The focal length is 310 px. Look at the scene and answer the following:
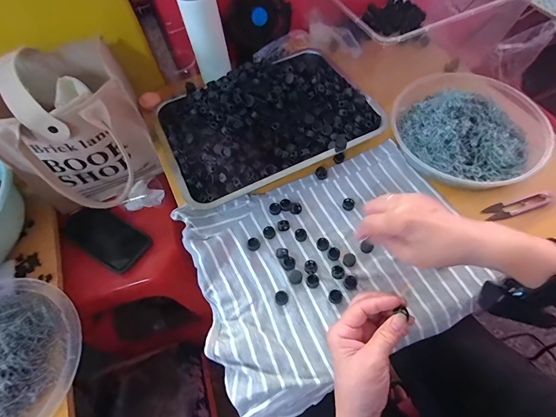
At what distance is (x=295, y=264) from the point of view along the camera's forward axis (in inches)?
16.69

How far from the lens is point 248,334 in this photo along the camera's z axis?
0.378 meters

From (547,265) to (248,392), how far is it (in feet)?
1.097

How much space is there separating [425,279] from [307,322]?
0.162 m

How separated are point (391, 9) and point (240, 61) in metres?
0.342

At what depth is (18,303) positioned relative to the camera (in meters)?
0.448

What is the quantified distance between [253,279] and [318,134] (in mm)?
249

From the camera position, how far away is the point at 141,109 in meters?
0.586

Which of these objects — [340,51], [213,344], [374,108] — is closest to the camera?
[213,344]

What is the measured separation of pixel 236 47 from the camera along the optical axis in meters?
0.595

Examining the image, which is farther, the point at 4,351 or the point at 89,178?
the point at 89,178

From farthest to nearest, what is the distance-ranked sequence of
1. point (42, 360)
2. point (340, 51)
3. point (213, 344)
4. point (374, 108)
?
point (340, 51)
point (374, 108)
point (42, 360)
point (213, 344)

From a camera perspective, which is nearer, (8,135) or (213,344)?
(213,344)

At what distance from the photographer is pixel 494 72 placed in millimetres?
701

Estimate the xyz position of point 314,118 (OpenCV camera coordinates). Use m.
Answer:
(0.059, -0.145, 0.499)

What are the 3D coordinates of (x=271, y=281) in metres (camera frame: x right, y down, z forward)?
(-0.009, 0.098, 0.417)

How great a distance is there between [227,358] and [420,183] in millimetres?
366

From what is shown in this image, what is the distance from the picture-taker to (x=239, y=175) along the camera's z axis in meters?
0.454

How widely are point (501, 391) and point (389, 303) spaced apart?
0.642 feet

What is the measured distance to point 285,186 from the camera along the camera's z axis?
0.486 meters

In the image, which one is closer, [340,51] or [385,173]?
[385,173]

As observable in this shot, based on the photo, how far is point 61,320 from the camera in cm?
44.5

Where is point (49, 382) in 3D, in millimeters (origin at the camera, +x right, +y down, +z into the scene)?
(-297, 226, 404)
